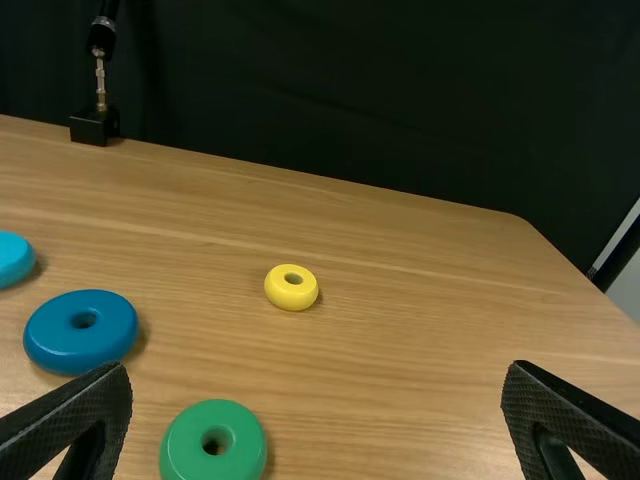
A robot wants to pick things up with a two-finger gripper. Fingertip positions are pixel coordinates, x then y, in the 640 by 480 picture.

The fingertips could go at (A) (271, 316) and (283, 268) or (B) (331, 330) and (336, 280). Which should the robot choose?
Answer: A

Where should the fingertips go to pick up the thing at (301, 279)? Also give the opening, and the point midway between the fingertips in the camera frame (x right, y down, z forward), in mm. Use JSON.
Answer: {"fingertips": [[252, 283], [326, 302]], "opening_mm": 69, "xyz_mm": [-22, 47, 354]}

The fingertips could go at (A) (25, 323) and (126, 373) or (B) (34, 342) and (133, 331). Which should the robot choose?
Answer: A

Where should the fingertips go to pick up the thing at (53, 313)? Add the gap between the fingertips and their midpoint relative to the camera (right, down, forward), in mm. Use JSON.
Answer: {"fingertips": [[4, 354], [153, 326]], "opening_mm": 88, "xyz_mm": [-156, 67, 263]}

